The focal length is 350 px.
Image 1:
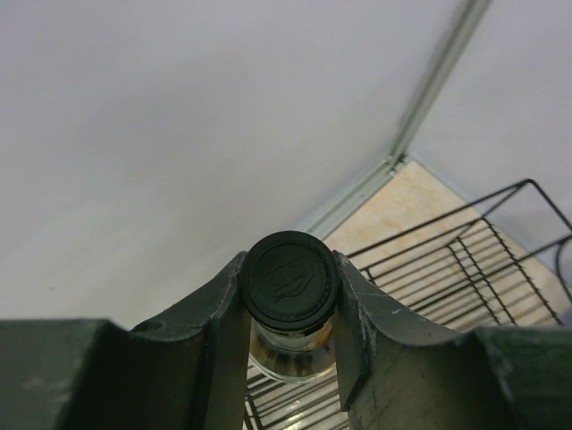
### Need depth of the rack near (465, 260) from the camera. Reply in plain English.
Roughly 0.645 m.

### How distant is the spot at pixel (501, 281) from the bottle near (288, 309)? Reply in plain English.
Just about 0.658 m.

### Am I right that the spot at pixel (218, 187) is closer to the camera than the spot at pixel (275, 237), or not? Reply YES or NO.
NO.

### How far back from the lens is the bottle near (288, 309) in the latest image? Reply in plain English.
The bottle near (288, 309) in the latest image sits about 0.108 m away.

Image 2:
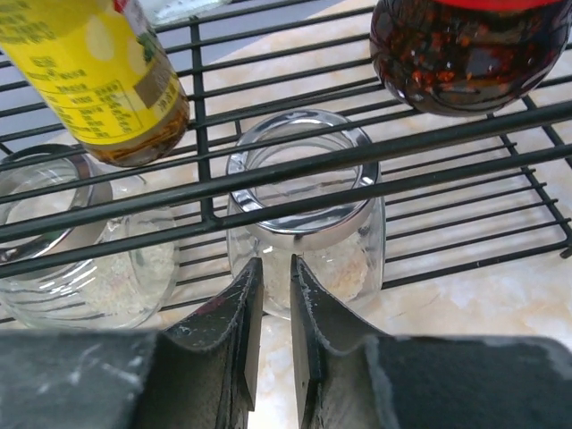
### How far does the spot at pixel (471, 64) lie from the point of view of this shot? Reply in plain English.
Depth: 0.108 m.

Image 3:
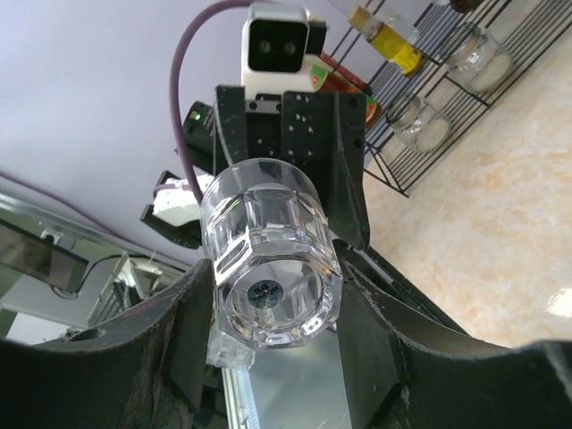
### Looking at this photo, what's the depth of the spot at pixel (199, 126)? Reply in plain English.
Approximately 0.317 m.

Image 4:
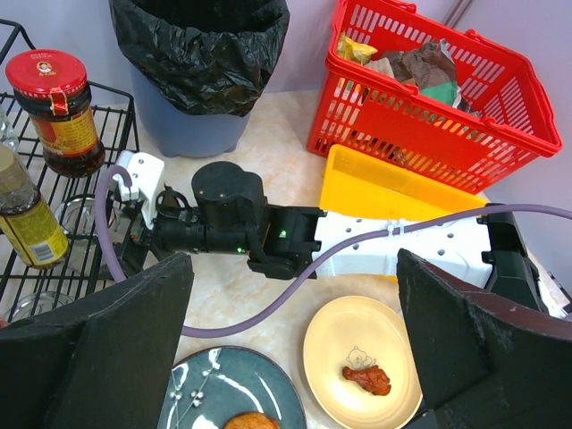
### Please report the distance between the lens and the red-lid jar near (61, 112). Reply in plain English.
That's 0.340 m.

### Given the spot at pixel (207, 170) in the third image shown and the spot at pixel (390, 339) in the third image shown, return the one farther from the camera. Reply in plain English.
I'd go with the spot at pixel (207, 170) in the third image shown.

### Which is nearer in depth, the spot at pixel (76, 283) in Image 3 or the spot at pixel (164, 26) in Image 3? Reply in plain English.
The spot at pixel (164, 26) in Image 3.

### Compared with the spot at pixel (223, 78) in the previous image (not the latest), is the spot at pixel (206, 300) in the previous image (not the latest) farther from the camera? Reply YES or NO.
NO.

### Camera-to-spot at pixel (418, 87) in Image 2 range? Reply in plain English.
It's about 0.123 m away.

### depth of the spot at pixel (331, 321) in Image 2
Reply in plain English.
Roughly 0.083 m from the viewpoint.

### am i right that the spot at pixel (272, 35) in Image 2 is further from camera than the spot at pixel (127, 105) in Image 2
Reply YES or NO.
YES.

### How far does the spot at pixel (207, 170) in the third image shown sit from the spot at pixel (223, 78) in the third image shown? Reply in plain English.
Somewhere around 0.499 m.

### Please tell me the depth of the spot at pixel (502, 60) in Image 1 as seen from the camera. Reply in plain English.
The camera is 0.504 m from the spot at pixel (502, 60) in Image 1.

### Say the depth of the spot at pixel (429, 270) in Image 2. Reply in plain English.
That's 0.246 m.

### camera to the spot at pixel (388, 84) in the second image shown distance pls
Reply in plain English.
The depth is 0.133 m.

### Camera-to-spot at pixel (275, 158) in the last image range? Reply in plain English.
0.732 m.

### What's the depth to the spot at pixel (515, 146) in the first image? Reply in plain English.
Its depth is about 0.575 m.

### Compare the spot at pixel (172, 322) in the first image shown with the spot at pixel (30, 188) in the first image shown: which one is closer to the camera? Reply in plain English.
I'd say the spot at pixel (172, 322) in the first image shown.

